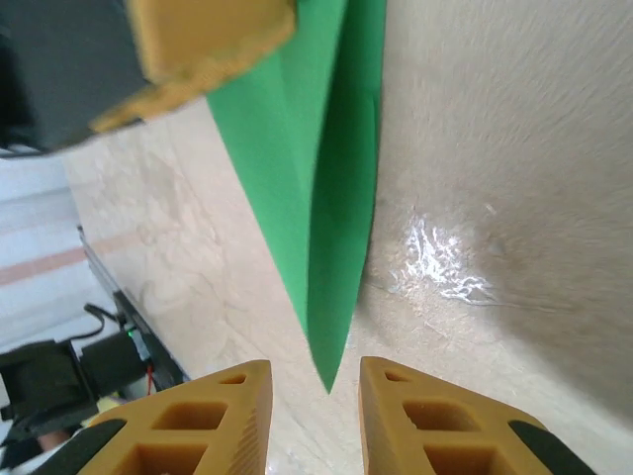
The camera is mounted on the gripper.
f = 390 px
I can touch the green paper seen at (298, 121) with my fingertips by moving 0.006 metres to the left, 0.050 metres up and 0.055 metres forward.
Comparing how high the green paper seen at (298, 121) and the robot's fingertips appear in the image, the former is higher.
